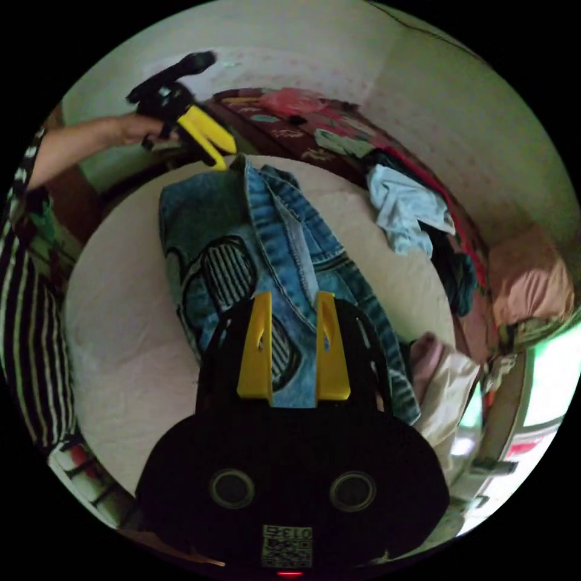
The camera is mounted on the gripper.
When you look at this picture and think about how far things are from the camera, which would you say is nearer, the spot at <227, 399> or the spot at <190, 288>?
The spot at <227, 399>.
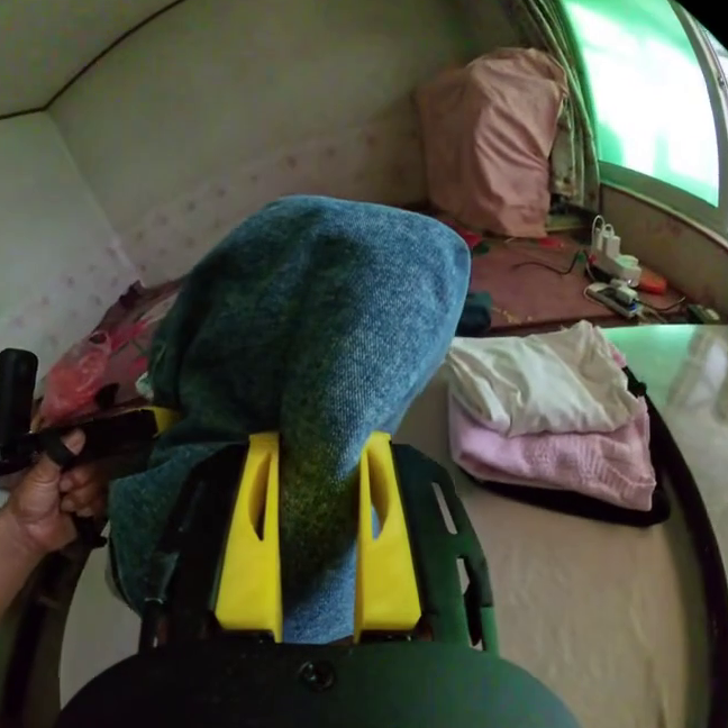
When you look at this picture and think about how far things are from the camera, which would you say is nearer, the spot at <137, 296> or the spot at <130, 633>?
The spot at <130, 633>.
